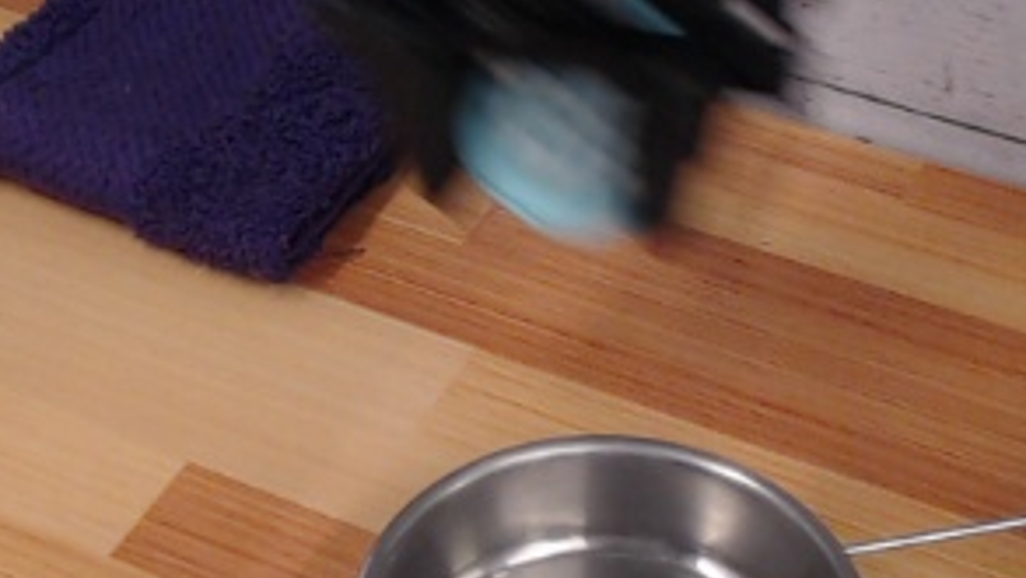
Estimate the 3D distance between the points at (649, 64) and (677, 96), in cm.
0.8
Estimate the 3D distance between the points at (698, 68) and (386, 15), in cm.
6.3
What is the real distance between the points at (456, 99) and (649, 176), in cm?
4.9
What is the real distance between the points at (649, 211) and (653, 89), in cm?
3.6
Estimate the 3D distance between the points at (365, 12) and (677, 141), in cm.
6.6
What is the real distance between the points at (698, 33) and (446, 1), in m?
0.053
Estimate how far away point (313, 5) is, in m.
0.430
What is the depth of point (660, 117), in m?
0.411
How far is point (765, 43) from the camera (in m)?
0.404
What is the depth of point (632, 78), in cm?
40.6
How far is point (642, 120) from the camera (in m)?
0.414
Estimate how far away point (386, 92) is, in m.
0.429
